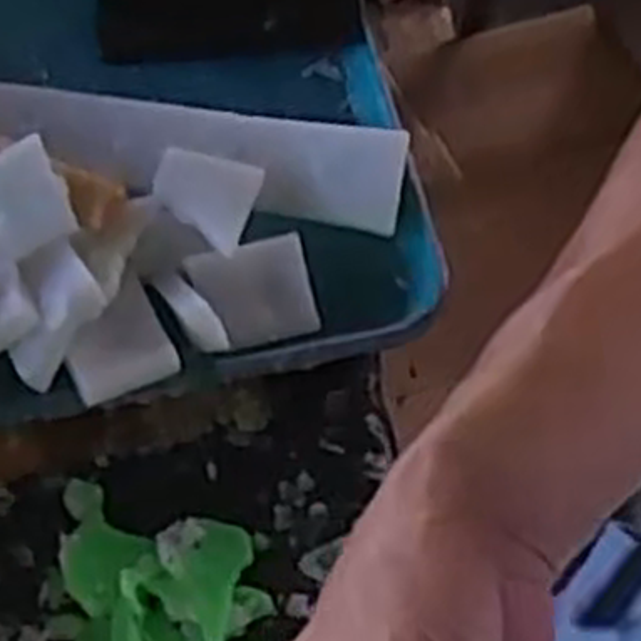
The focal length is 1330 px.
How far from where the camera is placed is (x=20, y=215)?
694mm

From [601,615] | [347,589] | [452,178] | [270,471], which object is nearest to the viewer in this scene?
[347,589]

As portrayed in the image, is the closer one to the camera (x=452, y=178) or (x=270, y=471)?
(x=270, y=471)

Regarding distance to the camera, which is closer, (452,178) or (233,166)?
(233,166)

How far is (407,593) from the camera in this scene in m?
0.375

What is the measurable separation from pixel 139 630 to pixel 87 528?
0.203 ft

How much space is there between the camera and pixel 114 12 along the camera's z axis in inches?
32.04

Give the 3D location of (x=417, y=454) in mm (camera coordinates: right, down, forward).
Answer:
(29, 41, 410)

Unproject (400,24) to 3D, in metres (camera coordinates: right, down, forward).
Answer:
(0.077, -0.287, 1.305)

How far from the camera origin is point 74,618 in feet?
2.138

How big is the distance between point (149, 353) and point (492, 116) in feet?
1.825

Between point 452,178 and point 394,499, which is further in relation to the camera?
point 452,178

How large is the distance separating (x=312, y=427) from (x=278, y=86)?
21.9cm

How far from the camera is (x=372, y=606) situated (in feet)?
1.241

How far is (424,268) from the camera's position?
749 millimetres

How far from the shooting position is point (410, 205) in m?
0.755

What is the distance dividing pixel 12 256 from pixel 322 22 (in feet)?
0.833

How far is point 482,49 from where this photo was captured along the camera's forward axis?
1.178 m

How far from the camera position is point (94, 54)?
810mm

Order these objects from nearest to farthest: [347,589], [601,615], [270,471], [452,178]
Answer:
1. [347,589]
2. [601,615]
3. [270,471]
4. [452,178]

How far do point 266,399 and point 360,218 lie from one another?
11.8 centimetres

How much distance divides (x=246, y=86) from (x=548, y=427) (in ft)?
1.418

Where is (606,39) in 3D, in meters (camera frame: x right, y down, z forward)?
(0.252, -0.249, 1.207)
